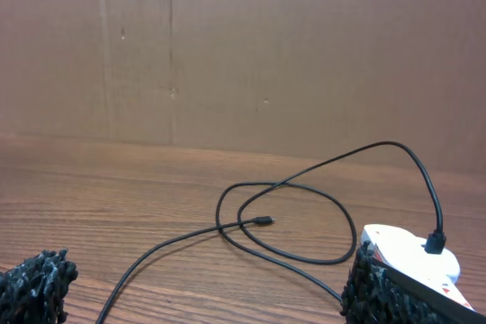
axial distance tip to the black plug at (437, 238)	15 cm
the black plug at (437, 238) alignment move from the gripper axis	right 21 cm, then down 11 cm
